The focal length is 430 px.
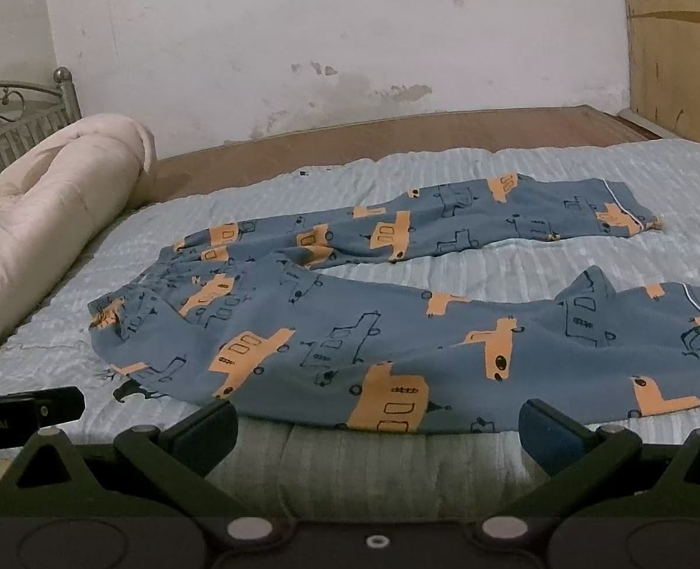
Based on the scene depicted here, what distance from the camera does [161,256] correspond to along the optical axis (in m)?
0.600

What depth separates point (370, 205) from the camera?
0.585 metres

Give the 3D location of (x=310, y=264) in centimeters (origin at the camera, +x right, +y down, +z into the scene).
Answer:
(-4.3, -2.1, 47.5)

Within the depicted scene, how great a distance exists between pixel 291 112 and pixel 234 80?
0.261 metres

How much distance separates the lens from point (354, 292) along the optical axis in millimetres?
402

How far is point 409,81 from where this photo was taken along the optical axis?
4.525ft

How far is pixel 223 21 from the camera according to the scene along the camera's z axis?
136.0 centimetres

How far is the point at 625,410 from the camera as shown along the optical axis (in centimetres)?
20.0

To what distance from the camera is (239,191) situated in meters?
0.790

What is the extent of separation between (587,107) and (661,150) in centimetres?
76.9

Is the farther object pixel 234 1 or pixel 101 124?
pixel 234 1

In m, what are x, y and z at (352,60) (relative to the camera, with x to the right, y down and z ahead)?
(-0.002, -0.770, 1.376)

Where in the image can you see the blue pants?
(432, 340)

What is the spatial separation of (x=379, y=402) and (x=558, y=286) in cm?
20.2

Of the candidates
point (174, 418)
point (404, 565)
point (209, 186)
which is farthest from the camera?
point (209, 186)

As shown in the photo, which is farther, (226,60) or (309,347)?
(226,60)

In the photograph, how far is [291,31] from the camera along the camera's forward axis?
135.4cm

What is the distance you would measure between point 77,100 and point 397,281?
6.395 feet
